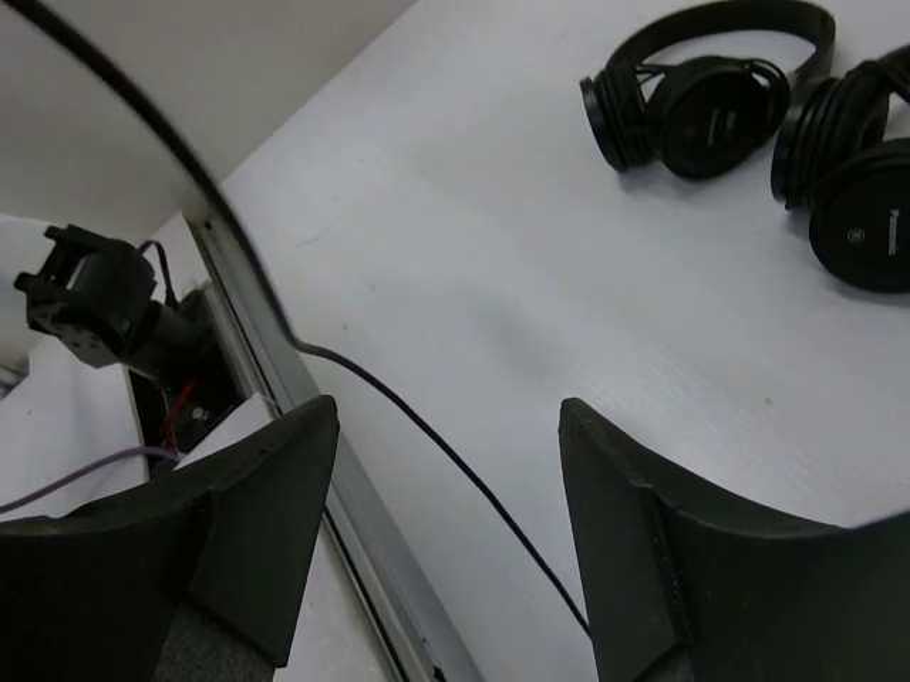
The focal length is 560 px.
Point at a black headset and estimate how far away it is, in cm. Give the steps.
Pixel: (715, 107)
Opposite edges: (592, 129), (832, 49)
Apparent size = sqrt((832 - 592)^2 + (129 - 49)^2) = 253 px
True size ≈ 15.0 cm
Depth = focal length * true size / apparent size = 560 * 15.0 / 253 = 33.2 cm
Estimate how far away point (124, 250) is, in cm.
43.6
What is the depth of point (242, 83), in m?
0.69
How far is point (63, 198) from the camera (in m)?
0.66
